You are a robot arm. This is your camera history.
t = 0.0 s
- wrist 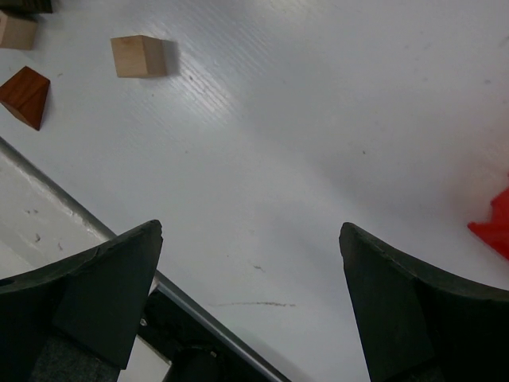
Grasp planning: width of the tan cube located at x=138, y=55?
42 millimetres

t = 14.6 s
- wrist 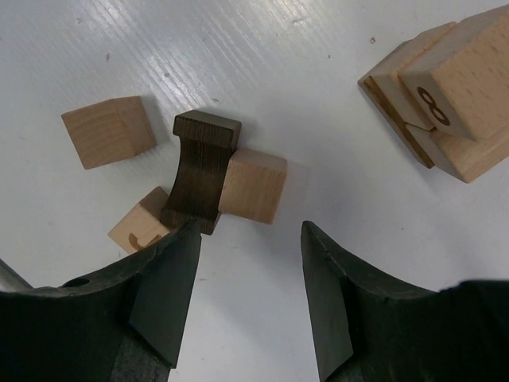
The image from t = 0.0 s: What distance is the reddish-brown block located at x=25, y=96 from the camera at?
296 millimetres

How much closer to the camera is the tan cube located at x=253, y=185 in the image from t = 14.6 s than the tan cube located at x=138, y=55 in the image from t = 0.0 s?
89 millimetres

